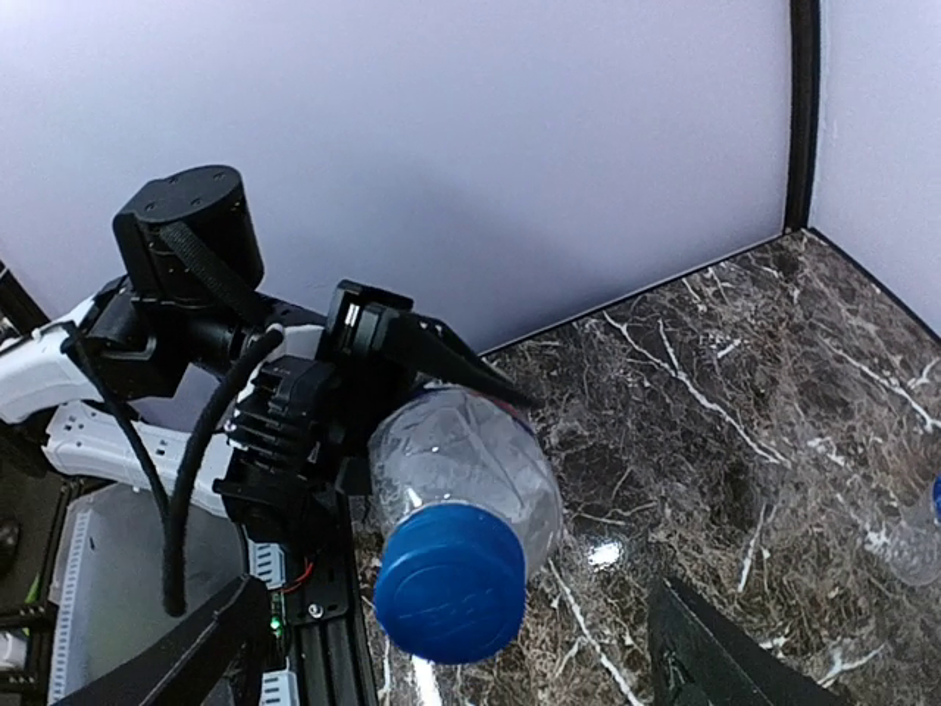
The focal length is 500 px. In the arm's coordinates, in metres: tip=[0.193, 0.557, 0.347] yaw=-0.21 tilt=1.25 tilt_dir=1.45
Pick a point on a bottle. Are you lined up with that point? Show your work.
Bottle: at (472, 466)
Where the gripper would land if it went straight down: (458, 610)
Offset right in the picture ≈ 0.002 m
Offset up in the picture ≈ 0.039 m
Picture right, in the arm's axes = (cos(yaw), sin(yaw)) = (cos(-0.21), sin(-0.21)) = (0.978, -0.208)
Picture up, in the arm's axes = (-sin(yaw), cos(yaw)) = (0.208, 0.978)
Move = offset right × picture right + offset up × picture up = 0.002 × (0.978, -0.208) + 0.039 × (0.208, 0.978) = (0.010, 0.038) m
New position = tip + move = (0.193, 0.557) + (0.010, 0.038) = (0.203, 0.595) m
Distance to move = √(0.010² + 0.038²) = 0.039 m
Lined up (within 0.02 m)? 0.039 ≥ 0.02, so no
